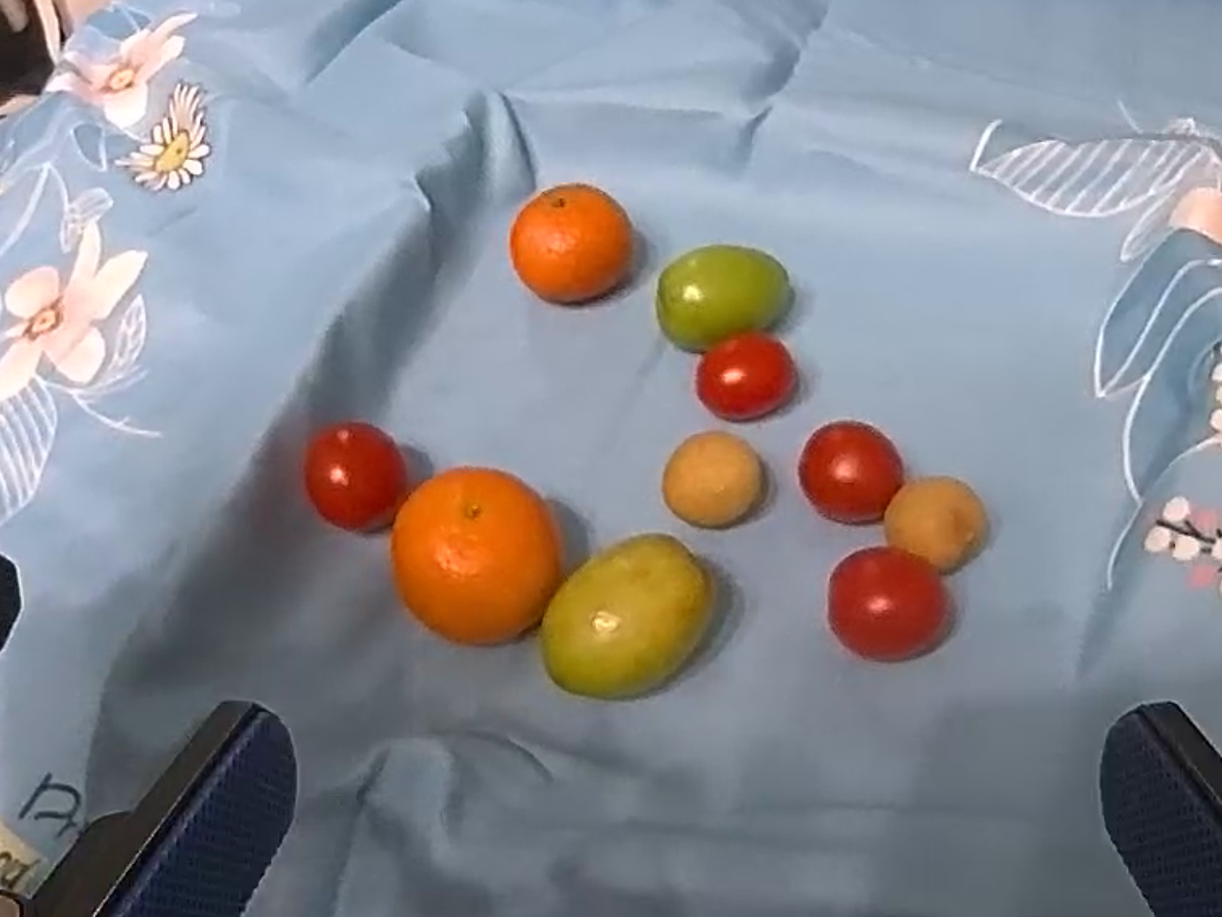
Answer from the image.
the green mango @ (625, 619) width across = 4.5 cm.
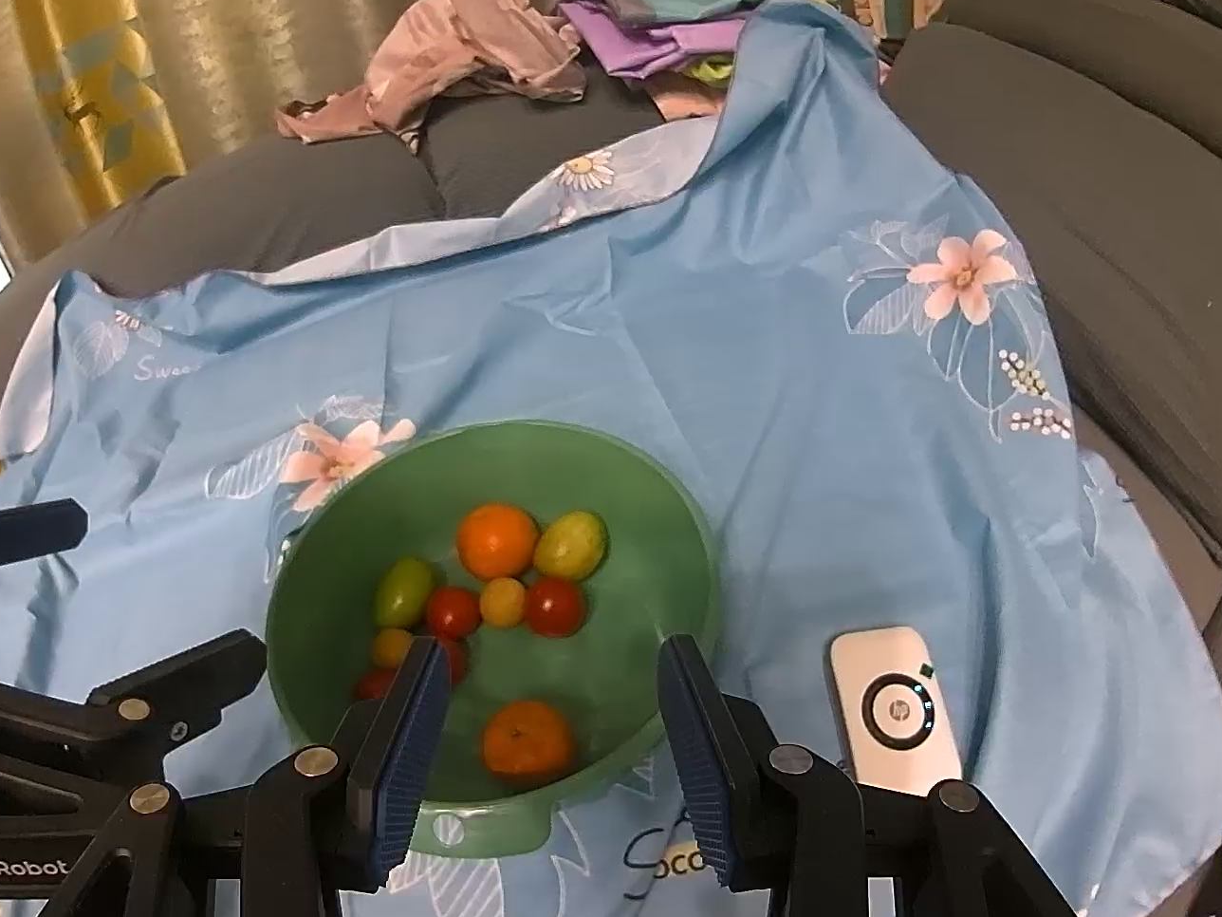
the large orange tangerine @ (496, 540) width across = 4.8 cm.
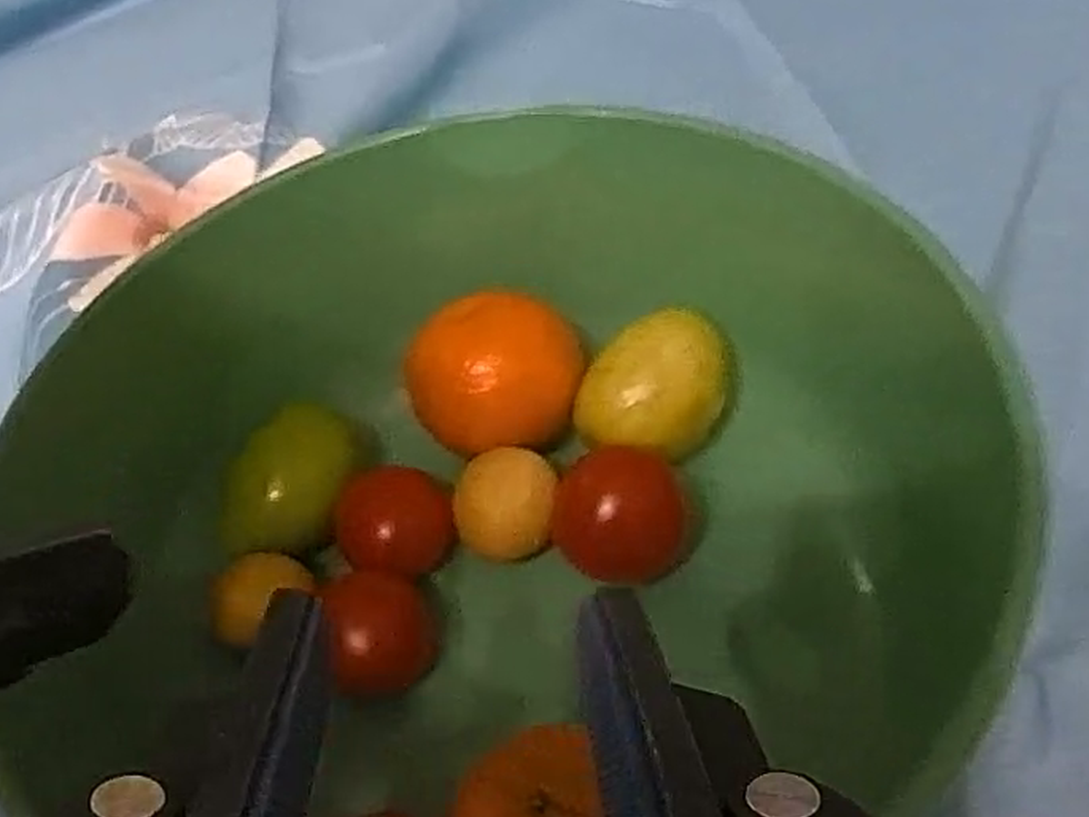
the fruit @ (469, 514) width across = 2.4 cm.
